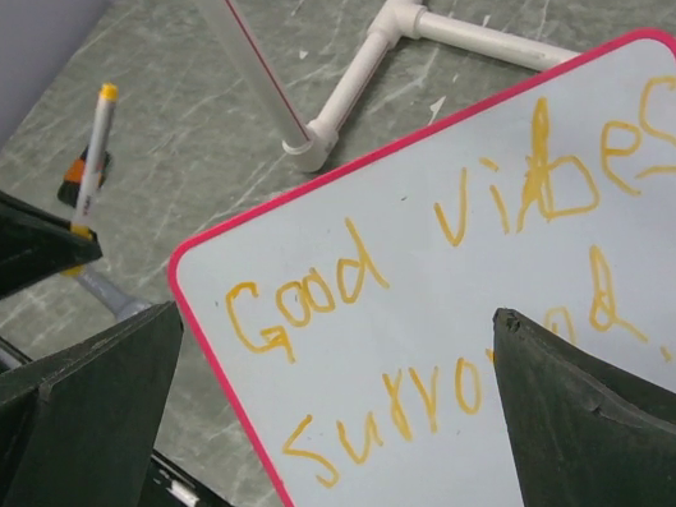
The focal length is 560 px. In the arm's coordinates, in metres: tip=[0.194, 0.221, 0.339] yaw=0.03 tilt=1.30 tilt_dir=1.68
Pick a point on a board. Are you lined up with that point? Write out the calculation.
Board: at (548, 207)
Going straight down, the gripper lands at: (451, 425)
Error right in the picture ≈ 0.077 m
Error up in the picture ≈ 0.122 m
Picture right, in the arm's axes = (cos(yaw), sin(yaw)) = (cos(0.03), sin(0.03)) = (1.000, 0.030)
Picture up, in the arm's axes = (-sin(yaw), cos(yaw)) = (-0.030, 1.000)
Move = error right × picture right + error up × picture up = 0.077 × (1.000, 0.030) + 0.122 × (-0.030, 1.000) = (0.073, 0.124) m
Goal = tip + move = (0.194, 0.221) + (0.073, 0.124) = (0.267, 0.345) m
Length of the move = √(0.073² + 0.124²) = 0.144 m
Lined up (within 0.02 m)? 0.144 ≥ 0.02, so no
